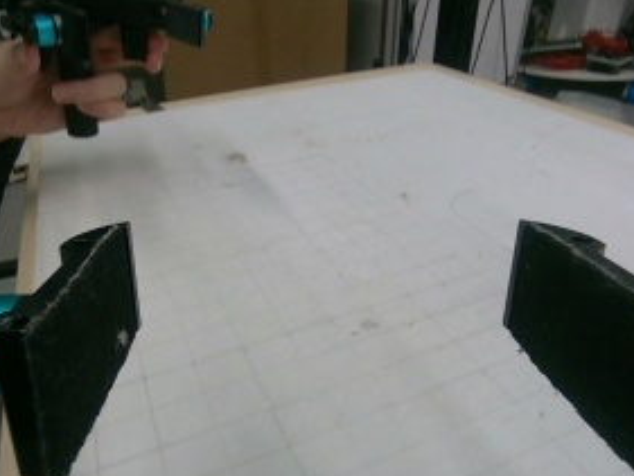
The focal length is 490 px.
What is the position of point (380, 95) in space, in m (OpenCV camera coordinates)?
(0.074, -0.170, 0.594)

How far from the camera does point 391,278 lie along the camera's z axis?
28.5cm

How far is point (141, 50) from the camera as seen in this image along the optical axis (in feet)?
1.07

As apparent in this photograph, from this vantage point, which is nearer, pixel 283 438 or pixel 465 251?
pixel 283 438

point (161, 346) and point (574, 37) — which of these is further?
point (574, 37)

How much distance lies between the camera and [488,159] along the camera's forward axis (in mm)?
428

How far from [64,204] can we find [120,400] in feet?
0.72

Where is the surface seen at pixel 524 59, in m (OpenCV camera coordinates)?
(1.059, -0.917, 2.608)

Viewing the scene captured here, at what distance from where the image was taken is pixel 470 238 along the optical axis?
32.2 centimetres

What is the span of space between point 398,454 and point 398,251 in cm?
14.0

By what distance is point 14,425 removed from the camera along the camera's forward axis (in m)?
0.06

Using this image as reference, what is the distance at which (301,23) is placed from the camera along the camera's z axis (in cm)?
187.1

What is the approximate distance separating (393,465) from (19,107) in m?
0.35

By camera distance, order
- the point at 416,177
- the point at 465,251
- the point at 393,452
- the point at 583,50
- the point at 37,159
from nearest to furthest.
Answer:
1. the point at 393,452
2. the point at 465,251
3. the point at 416,177
4. the point at 37,159
5. the point at 583,50

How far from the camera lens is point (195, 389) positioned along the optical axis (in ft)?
0.71

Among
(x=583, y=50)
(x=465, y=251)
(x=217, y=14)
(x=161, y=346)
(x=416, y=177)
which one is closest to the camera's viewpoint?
(x=161, y=346)

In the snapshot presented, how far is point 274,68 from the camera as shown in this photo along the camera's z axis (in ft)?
6.33

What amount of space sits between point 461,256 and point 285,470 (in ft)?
0.57

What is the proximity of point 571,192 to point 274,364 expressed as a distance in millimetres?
266

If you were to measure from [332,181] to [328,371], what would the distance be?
0.20 meters

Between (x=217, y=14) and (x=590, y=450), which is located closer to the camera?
(x=590, y=450)

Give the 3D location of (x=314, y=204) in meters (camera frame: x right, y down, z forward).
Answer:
(-0.002, -0.025, 0.363)

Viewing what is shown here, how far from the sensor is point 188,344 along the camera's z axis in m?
0.24
